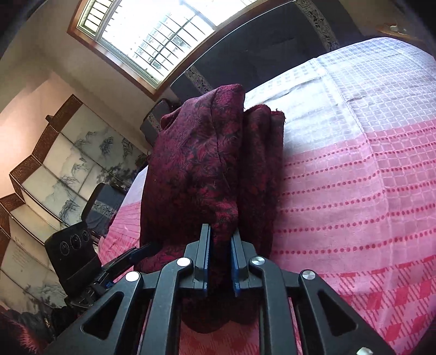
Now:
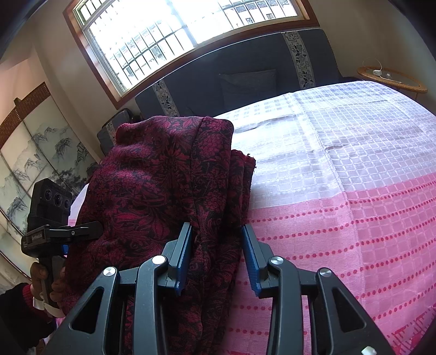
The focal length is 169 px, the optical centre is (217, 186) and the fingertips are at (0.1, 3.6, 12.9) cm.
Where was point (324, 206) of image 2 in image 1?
[349, 146]
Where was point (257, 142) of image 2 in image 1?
[291, 104]
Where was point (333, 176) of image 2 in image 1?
[355, 121]
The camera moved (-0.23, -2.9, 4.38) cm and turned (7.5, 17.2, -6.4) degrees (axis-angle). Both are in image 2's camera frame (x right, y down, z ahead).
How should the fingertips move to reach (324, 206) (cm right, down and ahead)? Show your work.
Same point in image 1: (349, 146)
Lens distortion: too large to triangulate
Estimated depth ≈ 13.7 cm
Right of the camera ≈ 10.2 cm
Down from the camera ≈ 2.0 cm
From the fingertips = (right, down, depth) - fingertips = (10.2, 2.0, 13.7) - (0.1, 3.6, 12.9) = (10.1, -1.6, 0.8) cm
Would the fingertips close on that exact spot? no
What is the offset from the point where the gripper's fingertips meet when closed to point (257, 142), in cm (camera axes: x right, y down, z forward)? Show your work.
Same point in image 1: (291, 104)
Lens distortion: too large to triangulate
Estimated depth ≈ 26.4 cm
Right of the camera ≈ 6.6 cm
Down from the camera ≈ -7.1 cm
From the fingertips = (right, down, depth) - fingertips = (6.6, -7.1, 26.4) - (0.1, 3.6, 12.9) = (6.5, -10.7, 13.5) cm
Would the fingertips close on that exact spot? no
